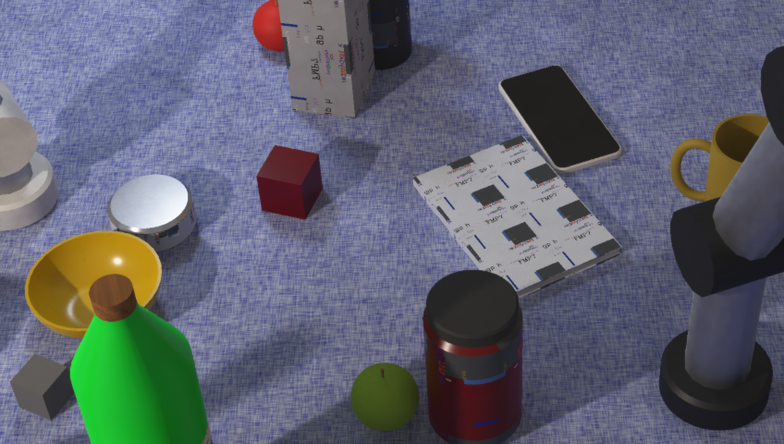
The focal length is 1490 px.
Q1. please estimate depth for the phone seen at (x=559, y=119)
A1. Roughly 5.2ft.

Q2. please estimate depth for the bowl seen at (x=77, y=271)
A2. Roughly 4.8ft.

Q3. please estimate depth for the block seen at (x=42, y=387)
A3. Roughly 4.3ft.

